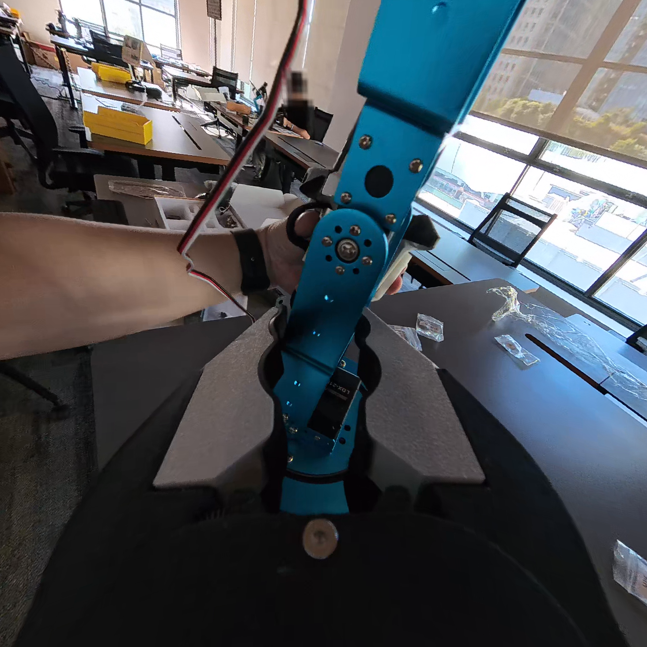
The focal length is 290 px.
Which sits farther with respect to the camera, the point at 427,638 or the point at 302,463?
the point at 302,463

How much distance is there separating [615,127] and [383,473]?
12.758 ft

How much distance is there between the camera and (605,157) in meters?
2.645

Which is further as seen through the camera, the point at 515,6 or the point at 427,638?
the point at 515,6

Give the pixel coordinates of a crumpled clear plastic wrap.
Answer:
[567,336]

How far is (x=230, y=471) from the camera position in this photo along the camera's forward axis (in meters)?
0.064

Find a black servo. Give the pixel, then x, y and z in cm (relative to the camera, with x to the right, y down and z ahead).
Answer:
[335,404], at (0.7, 4.6, 16.3)

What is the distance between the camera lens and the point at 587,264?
287.2 cm

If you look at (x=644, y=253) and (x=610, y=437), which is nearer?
(x=610, y=437)

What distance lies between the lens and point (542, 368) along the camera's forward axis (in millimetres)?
431

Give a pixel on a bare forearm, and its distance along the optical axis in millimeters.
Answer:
(88, 279), 203 millimeters

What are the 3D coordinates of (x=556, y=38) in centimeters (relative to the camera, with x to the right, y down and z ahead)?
(211.0, -257.3, 275.6)

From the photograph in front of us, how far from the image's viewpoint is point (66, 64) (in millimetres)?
4453

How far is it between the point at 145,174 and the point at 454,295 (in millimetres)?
2273

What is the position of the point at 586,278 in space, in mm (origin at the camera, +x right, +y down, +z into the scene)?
(2578, -432, 2895)

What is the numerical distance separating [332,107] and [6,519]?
19.488 ft

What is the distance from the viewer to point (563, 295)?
2.905 m

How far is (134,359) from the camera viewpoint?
272mm

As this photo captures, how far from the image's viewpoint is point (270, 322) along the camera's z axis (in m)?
0.118

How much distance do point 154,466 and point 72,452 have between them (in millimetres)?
1475
